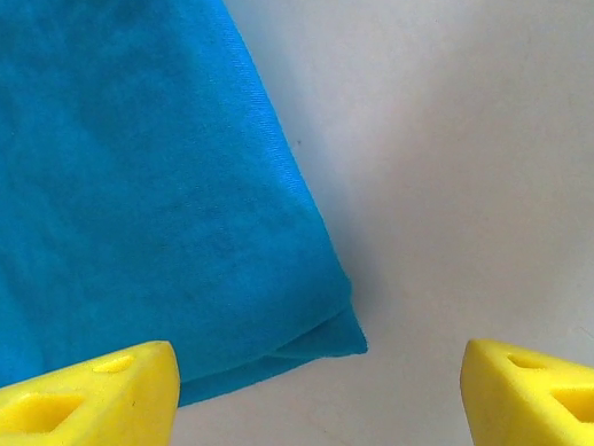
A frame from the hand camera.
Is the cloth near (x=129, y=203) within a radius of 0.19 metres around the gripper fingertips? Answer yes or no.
Yes
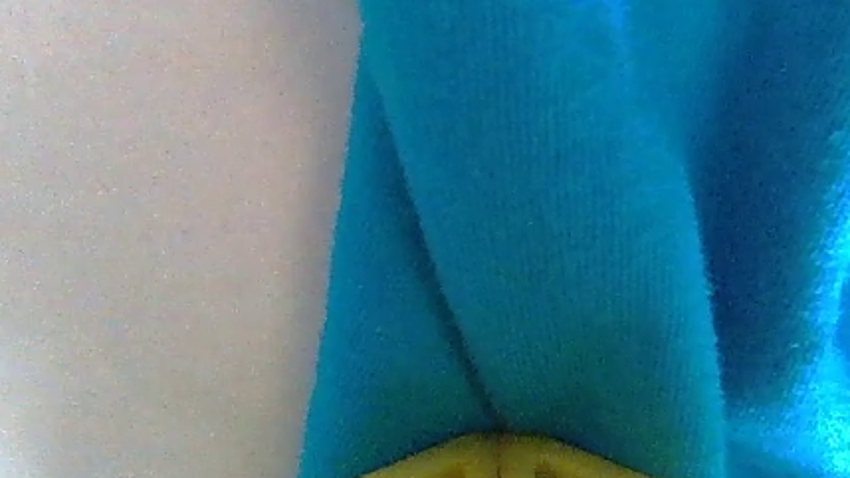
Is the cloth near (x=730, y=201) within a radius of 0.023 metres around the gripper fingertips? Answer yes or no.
No
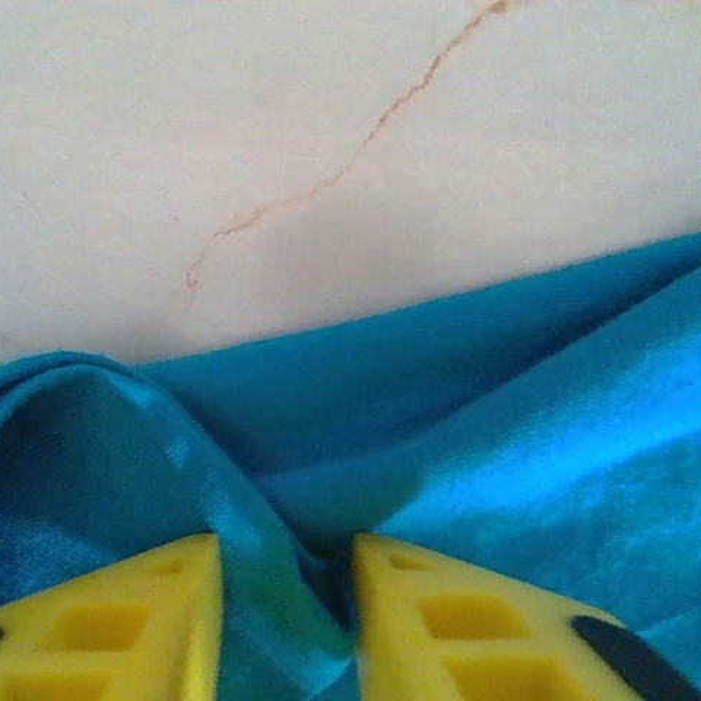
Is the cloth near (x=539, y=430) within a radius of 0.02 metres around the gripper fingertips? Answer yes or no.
No
